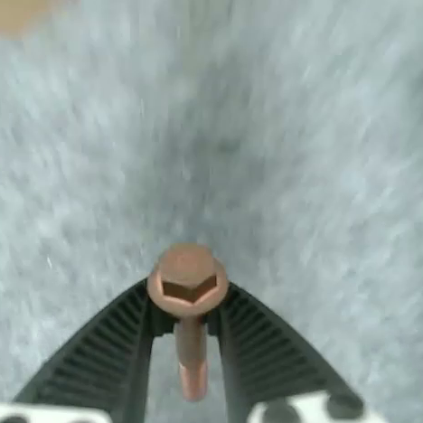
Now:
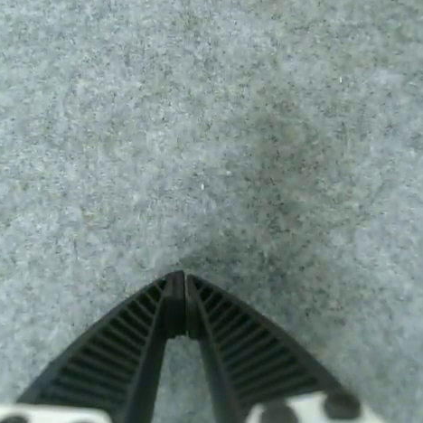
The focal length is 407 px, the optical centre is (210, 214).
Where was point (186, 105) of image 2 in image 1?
[15, 187]
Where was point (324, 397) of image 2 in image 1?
on the gripper
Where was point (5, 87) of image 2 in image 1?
out of view
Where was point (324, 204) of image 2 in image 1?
[160, 235]
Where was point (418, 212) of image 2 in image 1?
[237, 214]
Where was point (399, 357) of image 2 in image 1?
hidden
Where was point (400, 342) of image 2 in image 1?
hidden
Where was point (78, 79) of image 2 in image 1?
out of view
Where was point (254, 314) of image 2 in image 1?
on the gripper
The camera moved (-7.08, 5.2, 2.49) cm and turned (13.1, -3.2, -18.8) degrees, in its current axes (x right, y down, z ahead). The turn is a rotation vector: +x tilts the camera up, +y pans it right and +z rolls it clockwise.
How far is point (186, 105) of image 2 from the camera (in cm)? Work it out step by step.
Same point in image 1: (15, 187)
Lens distortion: small
Without the rotation = (15, 187) rotated by (-13.1, 3.2, 18.8) degrees = (47, 222)
Shift in x = 47 - 186 = -139 px
Pixels from centre = 47 - 210 = -163 px
Depth = (focal length × move right - pixels from centre × move ahead) / shift = (407 × (-7.08) - (-163) × 2.49) / (-139) = (-2881.56 - (-405.87)) / (-139) = -2475.69 / (-139) = 17.8 cm
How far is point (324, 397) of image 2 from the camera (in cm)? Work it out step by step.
Same point in image 1: it moves with the camera, so can't triangulate
Depth ≈ 7.4 cm
